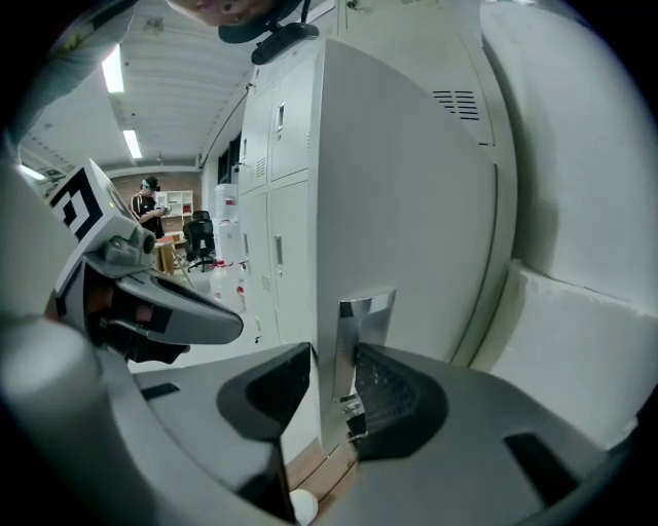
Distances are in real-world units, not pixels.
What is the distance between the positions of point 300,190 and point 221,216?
1.743 metres

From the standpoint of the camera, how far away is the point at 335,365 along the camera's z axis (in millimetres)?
96

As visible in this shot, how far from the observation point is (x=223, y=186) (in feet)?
4.857

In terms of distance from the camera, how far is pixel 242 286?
147.4cm

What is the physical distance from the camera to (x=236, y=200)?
5.453 ft

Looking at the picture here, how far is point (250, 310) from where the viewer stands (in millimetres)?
839

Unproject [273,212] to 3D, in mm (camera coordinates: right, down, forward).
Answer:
(-179, -166, 467)

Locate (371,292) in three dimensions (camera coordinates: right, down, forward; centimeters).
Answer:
(2.6, 1.7, 9.3)

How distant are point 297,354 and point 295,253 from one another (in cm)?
36.6

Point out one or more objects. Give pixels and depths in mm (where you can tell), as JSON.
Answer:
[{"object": "black office chair", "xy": [198, 237], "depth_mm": 2426}, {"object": "person", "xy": [150, 205]}]

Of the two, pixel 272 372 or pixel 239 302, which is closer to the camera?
pixel 272 372

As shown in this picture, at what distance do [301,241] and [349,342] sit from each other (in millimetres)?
339

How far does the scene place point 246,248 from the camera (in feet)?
2.214

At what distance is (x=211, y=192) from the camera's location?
10.019 feet

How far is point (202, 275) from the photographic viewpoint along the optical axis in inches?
96.58

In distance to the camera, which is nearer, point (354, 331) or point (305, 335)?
point (354, 331)

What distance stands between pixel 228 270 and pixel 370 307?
158.9 centimetres

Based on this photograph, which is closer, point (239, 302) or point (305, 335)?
point (305, 335)
